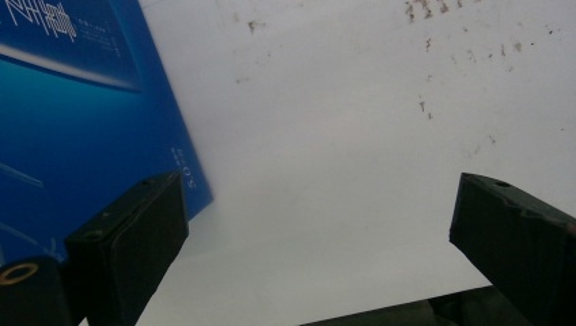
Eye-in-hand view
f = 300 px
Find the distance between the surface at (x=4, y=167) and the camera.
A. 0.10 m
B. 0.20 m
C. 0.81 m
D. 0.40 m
A
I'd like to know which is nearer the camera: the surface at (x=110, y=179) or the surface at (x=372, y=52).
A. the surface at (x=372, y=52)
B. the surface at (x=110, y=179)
B
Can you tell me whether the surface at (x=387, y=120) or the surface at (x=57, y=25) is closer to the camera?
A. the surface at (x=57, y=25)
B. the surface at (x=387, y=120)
A
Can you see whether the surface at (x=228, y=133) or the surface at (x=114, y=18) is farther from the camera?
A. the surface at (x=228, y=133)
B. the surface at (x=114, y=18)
A
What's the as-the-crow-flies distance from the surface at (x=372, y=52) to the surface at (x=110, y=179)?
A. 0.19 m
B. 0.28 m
A
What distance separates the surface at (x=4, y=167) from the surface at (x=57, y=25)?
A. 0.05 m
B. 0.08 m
B
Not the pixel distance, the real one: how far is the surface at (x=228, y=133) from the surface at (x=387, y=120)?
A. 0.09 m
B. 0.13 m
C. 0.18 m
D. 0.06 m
B
